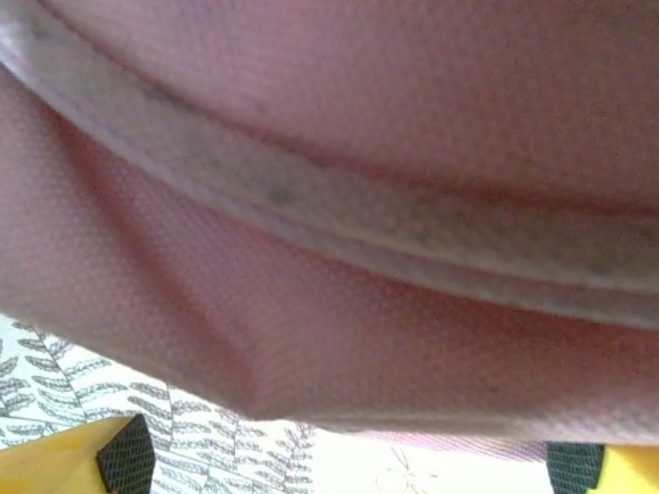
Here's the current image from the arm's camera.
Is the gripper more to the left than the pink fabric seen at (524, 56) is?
Yep.
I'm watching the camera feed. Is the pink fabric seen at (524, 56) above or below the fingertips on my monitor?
Above.
